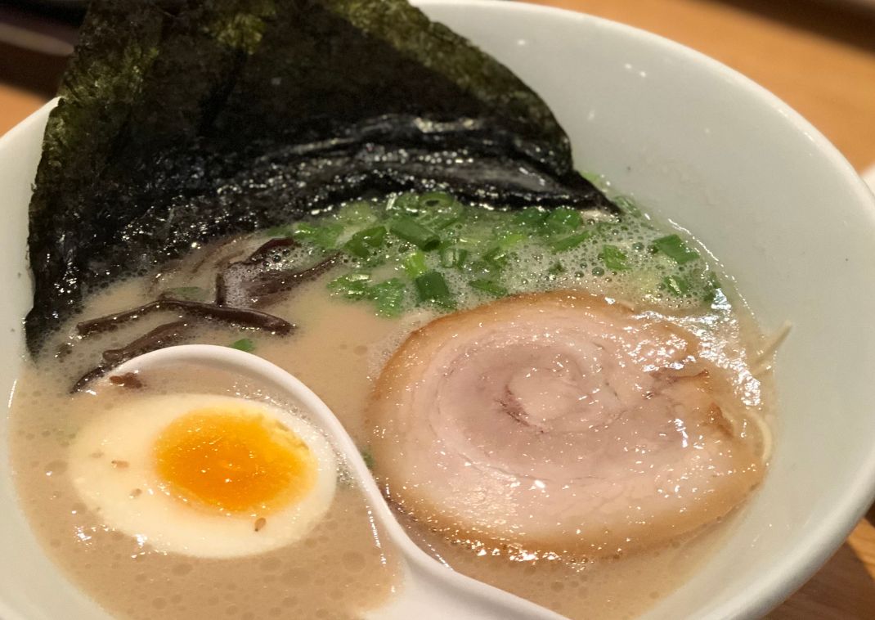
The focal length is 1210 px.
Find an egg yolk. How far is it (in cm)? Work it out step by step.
Pixel: (234, 460)
Opposite edges: (154, 448), (314, 473)
Size in pixels = √((314 - 154)² + (473 - 448)²) = 162 px
Real size ≈ 3.2 cm
Distance from the camera = focal length · real size / size in pixels = 1210 · 3.2 / 162 = 23.9 cm
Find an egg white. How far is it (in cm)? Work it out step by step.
Pixel: (172, 512)
Opposite edges: (69, 460), (326, 509)
Size in pixels = √((326 - 69)² + (509 - 460)²) = 262 px
Real size ≈ 5.2 cm
Distance from the camera = focal length · real size / size in pixels = 1210 · 5.2 / 262 = 24.0 cm
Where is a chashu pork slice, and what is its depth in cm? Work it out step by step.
Pixel: (558, 427)
Opposite edges: (372, 406), (757, 456)
Size in pixels = √((757 - 372)² + (456 - 406)²) = 388 px
Real size ≈ 8.1 cm
Distance from the camera = focal length · real size / size in pixels = 1210 · 8.1 / 388 = 25.3 cm
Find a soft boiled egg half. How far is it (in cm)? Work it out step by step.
Pixel: (205, 473)
Opposite edges: (69, 462), (334, 483)
Size in pixels = √((334 - 69)² + (483 - 462)²) = 266 px
Real size ≈ 5.3 cm
Distance from the camera = focal length · real size / size in pixels = 1210 · 5.3 / 266 = 24.1 cm
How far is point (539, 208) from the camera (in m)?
0.310
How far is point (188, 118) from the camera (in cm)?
29.6
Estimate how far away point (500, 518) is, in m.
0.237
